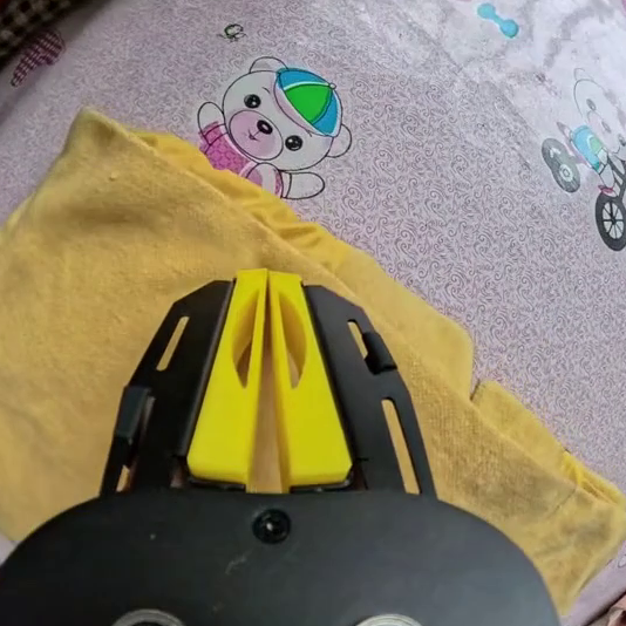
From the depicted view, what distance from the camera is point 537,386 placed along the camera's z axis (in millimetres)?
254

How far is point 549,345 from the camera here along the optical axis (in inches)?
9.94

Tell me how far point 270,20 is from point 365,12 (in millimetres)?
93

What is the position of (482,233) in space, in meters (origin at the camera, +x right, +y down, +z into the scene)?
(0.139, -0.060, 0.245)

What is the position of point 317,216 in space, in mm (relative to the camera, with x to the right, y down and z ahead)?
(4, -72, 241)

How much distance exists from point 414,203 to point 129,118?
25.8 cm

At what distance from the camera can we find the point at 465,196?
24.3 centimetres

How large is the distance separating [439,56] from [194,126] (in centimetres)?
23.3

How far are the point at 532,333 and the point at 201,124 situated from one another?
1.087ft

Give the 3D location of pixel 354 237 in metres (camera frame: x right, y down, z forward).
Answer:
(0.032, -0.056, 0.243)

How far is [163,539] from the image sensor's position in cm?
4.4

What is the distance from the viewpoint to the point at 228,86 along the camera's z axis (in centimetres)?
23.1

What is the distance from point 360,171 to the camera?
24.0 cm

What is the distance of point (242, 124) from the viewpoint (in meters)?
0.234

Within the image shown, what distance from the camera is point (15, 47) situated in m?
0.202

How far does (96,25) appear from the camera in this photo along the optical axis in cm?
21.5

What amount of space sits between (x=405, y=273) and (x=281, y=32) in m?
0.242

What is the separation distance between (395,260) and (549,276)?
0.475 feet
